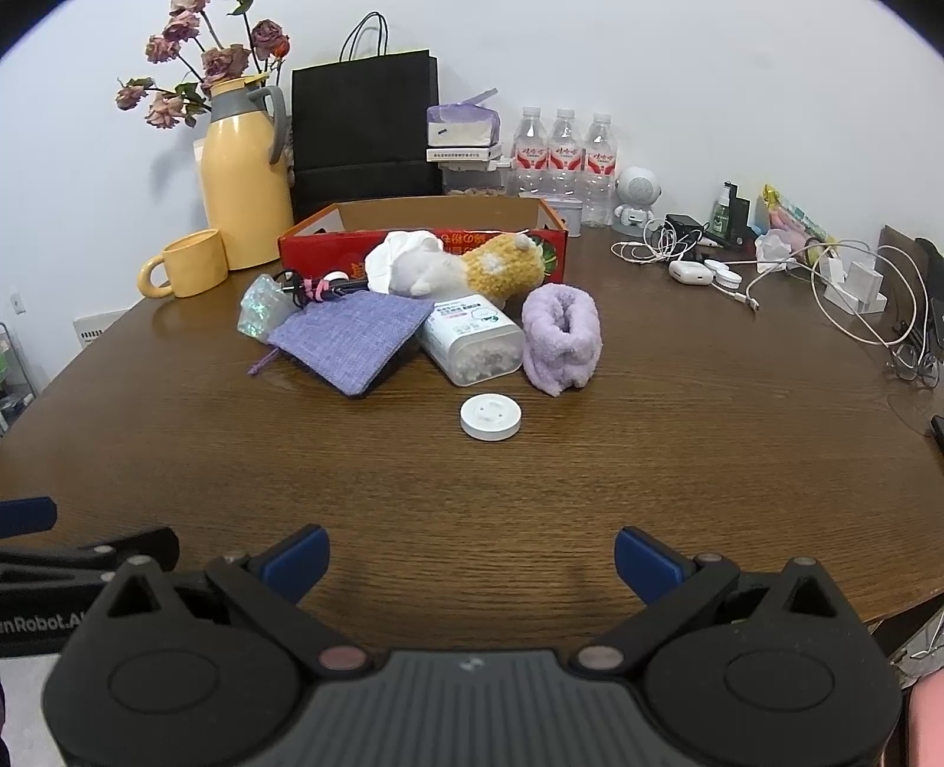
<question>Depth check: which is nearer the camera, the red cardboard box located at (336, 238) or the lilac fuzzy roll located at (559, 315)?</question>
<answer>the lilac fuzzy roll</answer>
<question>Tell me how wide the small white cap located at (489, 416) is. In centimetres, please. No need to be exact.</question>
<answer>4 cm</answer>
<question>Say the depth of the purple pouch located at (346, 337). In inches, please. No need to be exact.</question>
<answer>13 in</answer>
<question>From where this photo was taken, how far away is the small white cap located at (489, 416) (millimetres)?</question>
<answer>288 mm</answer>
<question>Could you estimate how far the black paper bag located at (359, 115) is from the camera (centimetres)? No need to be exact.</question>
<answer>57 cm</answer>
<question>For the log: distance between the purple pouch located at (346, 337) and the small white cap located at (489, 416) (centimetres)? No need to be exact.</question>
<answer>13 cm</answer>
